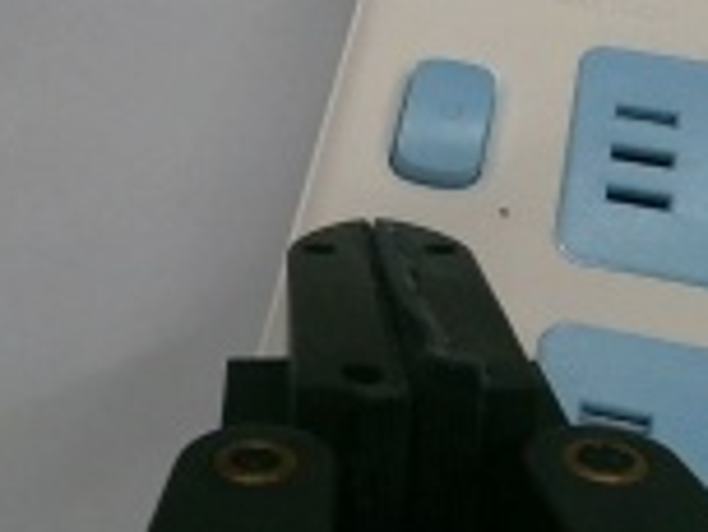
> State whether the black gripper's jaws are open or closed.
Closed
> When you look at this photo, can you tell me which of the two, the spot at (x=25, y=201) or the spot at (x=566, y=25), is positioned farther away from the camera that took it?
spot at (x=25, y=201)
> Between the blue switch button located at (x=446, y=117) and the spot at (x=155, y=6), how far is it (mm)? Digits only.
77
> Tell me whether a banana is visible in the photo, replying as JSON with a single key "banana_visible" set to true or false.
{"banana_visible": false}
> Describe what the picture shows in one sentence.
A black gripper is held over a pale panel with a blue rocker switch and blue slotted sockets, next to a plain grey surface.
> Find the distance between the blue switch button located at (x=446, y=117) and the camera. Answer in mm. Digits only.
129
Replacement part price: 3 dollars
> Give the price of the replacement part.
3 dollars
